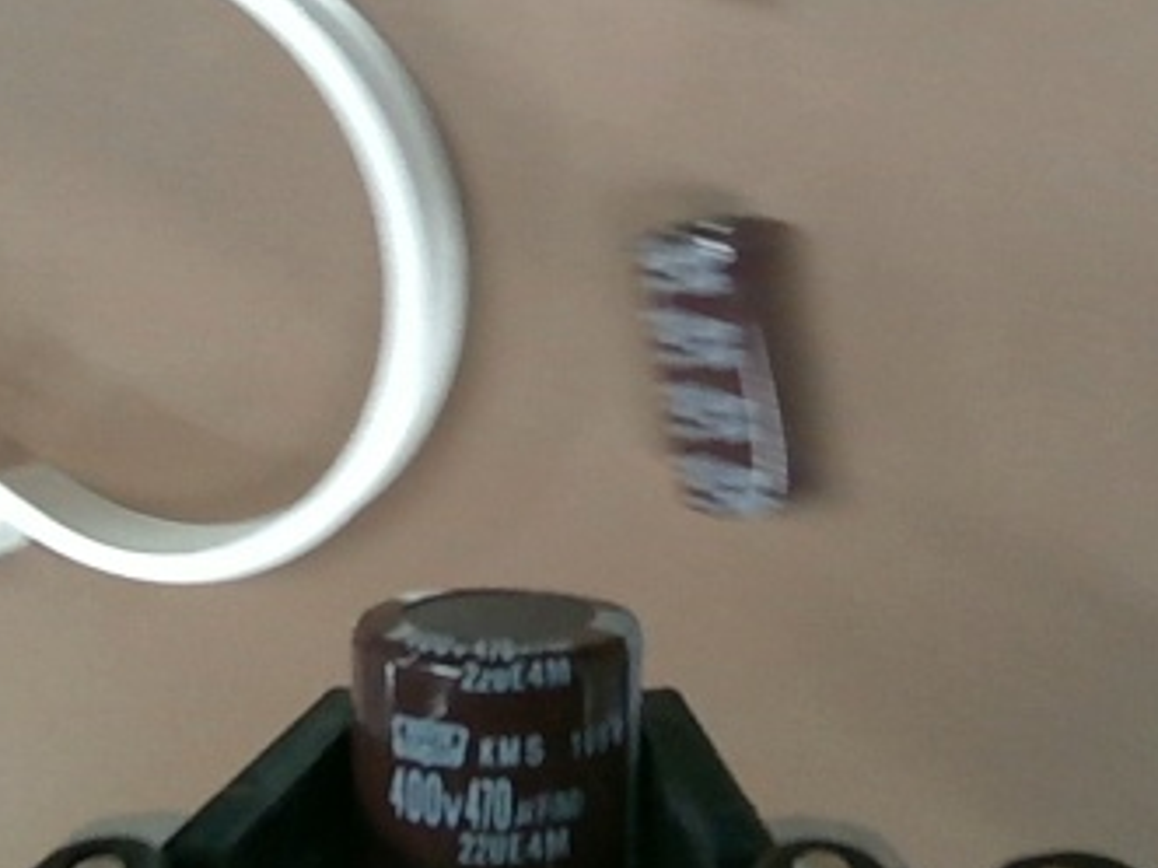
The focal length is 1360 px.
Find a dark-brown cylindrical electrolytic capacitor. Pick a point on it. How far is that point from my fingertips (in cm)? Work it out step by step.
Where the fingertips would meet: pixel (499, 800), depth ~ 16.4 cm
Dark-brown cylindrical electrolytic capacitor: pixel (495, 736), depth ~ 12.8 cm
Forward = object depth - fingertip depth = 12.8 - 16.4 = -3.6 cm
Right of the fingertips ~ 0.2 cm
Down from the fingertips ~ -2.0 cm
Straight-line distance = sqrt(forward**2 + right**2 + down**2) = sqrt((-3.6)**2 + 0.2**2 + (-2.0)**2) = 4.1 cm
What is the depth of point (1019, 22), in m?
0.28
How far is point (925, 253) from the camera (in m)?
0.30
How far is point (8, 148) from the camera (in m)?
0.36
